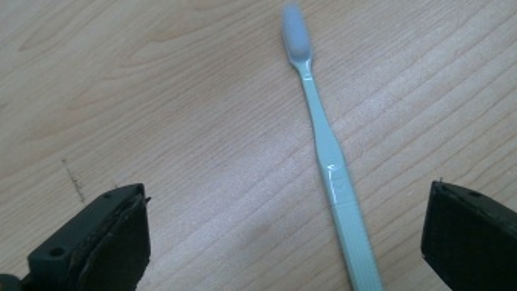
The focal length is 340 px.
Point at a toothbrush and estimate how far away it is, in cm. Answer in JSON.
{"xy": [351, 231], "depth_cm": 15.4}
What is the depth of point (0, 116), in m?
0.205
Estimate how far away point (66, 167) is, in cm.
19.1
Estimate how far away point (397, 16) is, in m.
0.171
